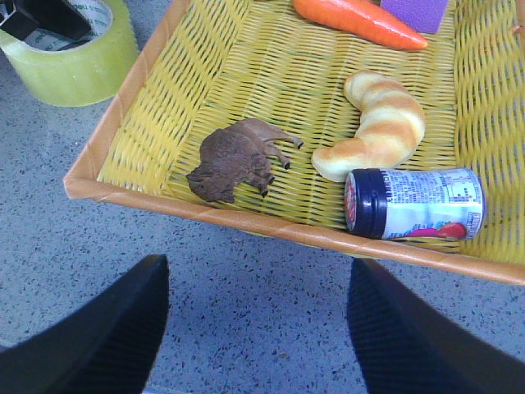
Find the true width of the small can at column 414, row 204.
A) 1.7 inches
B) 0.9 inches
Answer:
A
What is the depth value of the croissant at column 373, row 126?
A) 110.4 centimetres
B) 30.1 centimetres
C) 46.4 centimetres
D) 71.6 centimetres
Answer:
B
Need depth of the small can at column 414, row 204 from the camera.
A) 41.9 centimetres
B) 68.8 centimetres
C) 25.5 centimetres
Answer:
C
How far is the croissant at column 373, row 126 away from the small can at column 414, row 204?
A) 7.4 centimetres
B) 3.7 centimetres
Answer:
A
